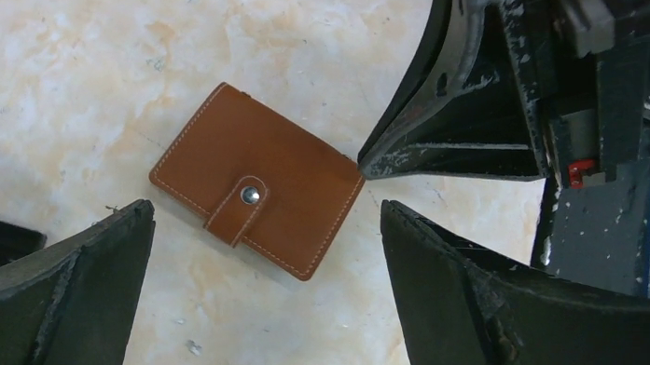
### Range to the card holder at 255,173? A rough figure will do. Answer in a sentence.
The card holder at 255,173 is at a depth of 22 centimeters.

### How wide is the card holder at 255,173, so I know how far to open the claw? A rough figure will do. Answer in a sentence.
To fit around the card holder at 255,173, the fingers should spread 10 centimeters.

